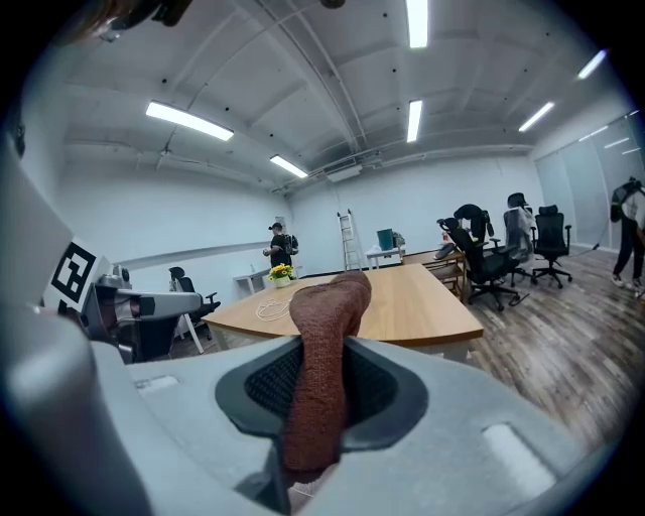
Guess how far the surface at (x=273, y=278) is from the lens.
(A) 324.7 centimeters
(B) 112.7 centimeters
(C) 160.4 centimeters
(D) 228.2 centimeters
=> B
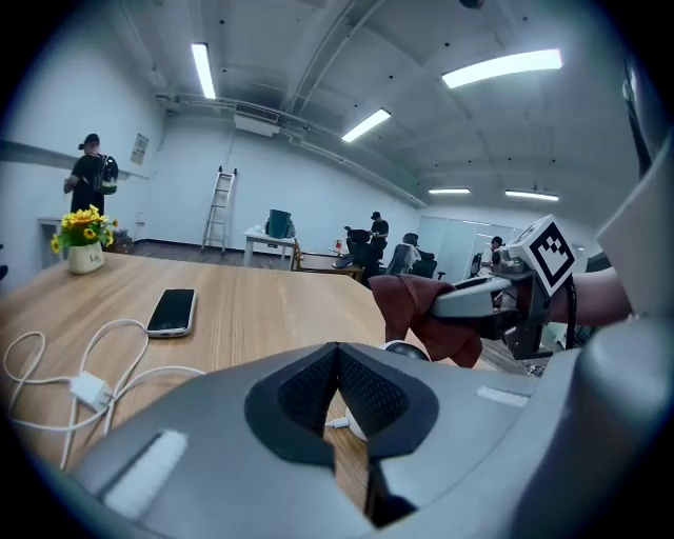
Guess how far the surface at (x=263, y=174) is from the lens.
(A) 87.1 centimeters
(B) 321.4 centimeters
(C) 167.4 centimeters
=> B
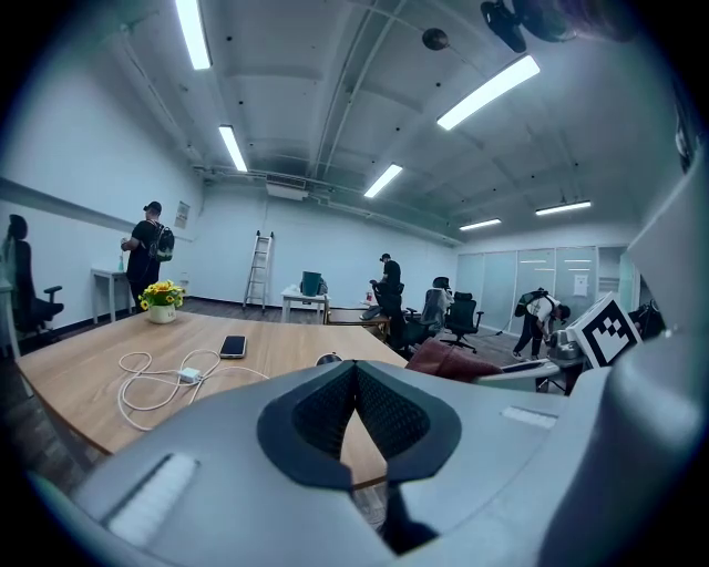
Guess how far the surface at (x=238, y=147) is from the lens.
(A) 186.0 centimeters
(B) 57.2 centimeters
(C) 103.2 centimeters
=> A
